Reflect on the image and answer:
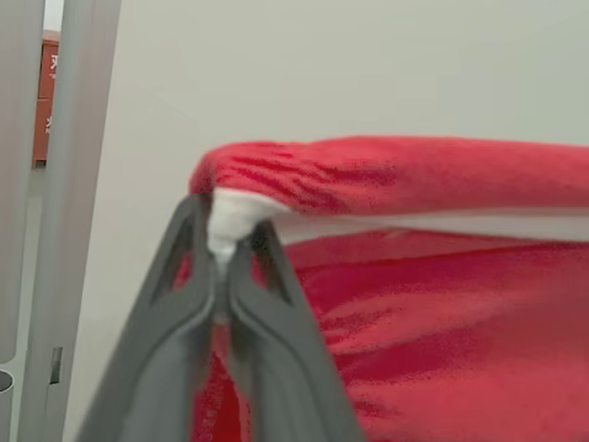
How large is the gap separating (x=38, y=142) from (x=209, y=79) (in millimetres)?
127

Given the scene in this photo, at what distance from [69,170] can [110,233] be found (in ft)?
0.188

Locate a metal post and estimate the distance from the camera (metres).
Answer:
[76,128], 0.380 metres

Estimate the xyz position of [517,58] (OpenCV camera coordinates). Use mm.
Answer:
(195, -145, 556)

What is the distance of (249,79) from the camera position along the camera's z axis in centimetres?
43.2

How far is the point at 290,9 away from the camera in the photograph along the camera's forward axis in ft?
1.402

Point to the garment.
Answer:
(519,352)

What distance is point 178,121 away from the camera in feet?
1.368

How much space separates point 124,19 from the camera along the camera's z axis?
37.1 cm

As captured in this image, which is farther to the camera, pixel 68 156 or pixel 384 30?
pixel 384 30

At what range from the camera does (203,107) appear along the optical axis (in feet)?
1.386

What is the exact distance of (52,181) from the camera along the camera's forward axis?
38.7 cm

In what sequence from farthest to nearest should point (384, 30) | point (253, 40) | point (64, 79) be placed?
point (384, 30) > point (253, 40) > point (64, 79)

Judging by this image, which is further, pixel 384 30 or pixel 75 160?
pixel 384 30

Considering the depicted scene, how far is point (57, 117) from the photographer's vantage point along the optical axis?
377 millimetres

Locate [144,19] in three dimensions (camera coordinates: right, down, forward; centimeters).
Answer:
(-9.7, -13.3, 37.7)

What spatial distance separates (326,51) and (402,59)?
0.074m

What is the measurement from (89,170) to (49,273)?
8.1 cm

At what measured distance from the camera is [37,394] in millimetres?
441
